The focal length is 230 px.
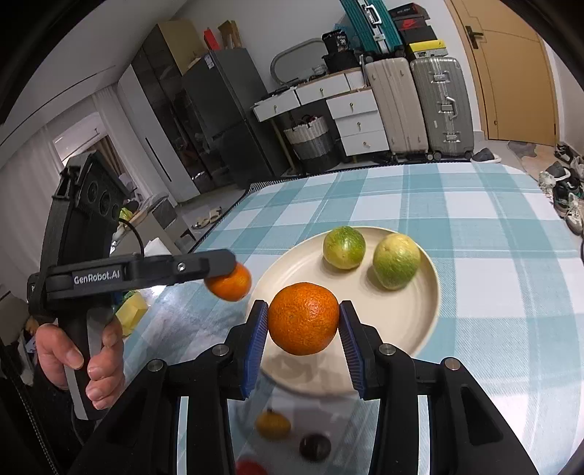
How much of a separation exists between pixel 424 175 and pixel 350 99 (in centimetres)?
132.0

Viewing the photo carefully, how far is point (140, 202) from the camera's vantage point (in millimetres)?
2895

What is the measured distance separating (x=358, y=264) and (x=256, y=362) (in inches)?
7.90

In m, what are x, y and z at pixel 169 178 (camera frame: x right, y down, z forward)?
(-1.995, -1.116, 2.816)

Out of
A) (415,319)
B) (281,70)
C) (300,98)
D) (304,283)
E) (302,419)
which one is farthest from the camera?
(281,70)

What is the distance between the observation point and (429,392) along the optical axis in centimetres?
6.3

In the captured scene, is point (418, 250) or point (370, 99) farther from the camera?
point (370, 99)

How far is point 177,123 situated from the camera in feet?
6.885

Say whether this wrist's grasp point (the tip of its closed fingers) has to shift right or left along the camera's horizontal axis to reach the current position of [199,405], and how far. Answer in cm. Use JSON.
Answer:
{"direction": "left", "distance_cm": 3.2}

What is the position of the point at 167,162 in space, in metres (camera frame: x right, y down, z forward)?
(-1.939, -1.289, 2.604)

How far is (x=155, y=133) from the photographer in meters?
2.269

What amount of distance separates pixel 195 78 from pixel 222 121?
0.569 m

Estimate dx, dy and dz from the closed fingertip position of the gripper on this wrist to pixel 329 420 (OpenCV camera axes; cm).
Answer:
(2.1, 10.5, 2.1)

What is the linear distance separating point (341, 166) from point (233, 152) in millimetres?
1088

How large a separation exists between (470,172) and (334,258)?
1.103 ft

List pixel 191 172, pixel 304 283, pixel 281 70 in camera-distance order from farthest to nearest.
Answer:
pixel 191 172 → pixel 281 70 → pixel 304 283

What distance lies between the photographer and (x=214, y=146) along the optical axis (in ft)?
7.269

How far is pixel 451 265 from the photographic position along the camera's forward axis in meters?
0.211

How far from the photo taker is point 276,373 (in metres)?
0.180

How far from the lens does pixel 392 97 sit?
1.151 metres

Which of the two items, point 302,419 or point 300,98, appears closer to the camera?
point 302,419

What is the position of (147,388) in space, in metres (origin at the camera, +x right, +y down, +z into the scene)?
(-0.053, 0.046, 0.052)

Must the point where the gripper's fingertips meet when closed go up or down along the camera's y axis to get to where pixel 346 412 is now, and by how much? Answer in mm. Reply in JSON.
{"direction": "down", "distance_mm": 97}

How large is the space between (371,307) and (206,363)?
182 millimetres

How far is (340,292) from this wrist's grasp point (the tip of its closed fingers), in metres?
0.124

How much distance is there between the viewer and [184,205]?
117.66 inches

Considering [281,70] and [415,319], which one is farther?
[281,70]
